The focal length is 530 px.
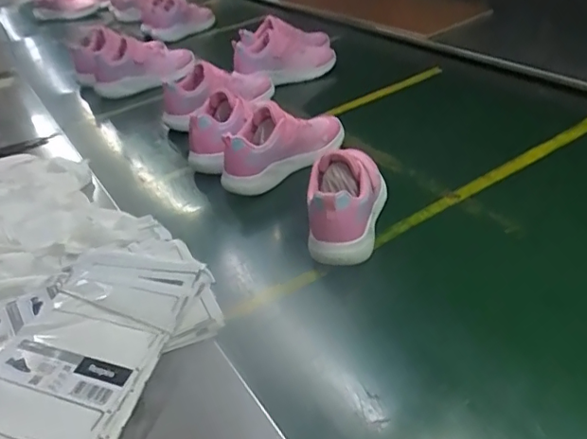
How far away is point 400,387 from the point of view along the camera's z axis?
0.492 metres

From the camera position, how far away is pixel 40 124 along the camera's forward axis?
1.366 meters

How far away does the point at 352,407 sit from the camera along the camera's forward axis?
477mm

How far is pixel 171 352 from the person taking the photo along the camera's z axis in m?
0.510

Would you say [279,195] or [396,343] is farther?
[279,195]

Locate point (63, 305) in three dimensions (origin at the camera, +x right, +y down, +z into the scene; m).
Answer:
(-0.238, 0.089, 0.552)

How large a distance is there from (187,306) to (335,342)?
0.502 feet

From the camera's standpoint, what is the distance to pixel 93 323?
52.5 centimetres

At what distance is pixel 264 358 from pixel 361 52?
2.907 feet

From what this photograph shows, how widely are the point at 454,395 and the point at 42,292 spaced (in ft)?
1.430

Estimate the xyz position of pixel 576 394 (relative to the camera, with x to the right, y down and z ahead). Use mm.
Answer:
(243, 150, 457)

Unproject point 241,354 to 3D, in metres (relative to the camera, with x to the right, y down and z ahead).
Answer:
(-0.051, 0.133, 0.524)

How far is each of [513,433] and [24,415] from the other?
0.407 metres

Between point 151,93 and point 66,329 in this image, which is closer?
point 66,329

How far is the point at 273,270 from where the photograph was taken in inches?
31.07

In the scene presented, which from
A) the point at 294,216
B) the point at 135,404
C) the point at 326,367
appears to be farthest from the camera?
the point at 294,216

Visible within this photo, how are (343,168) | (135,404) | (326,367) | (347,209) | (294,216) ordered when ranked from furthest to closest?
1. (294,216)
2. (343,168)
3. (347,209)
4. (326,367)
5. (135,404)

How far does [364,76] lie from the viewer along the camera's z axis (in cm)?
121.3

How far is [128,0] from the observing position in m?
1.634

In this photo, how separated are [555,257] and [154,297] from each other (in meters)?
0.426

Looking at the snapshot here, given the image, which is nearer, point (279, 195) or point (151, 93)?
point (279, 195)

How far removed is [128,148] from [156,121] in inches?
3.30

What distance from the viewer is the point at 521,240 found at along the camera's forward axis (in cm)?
59.2
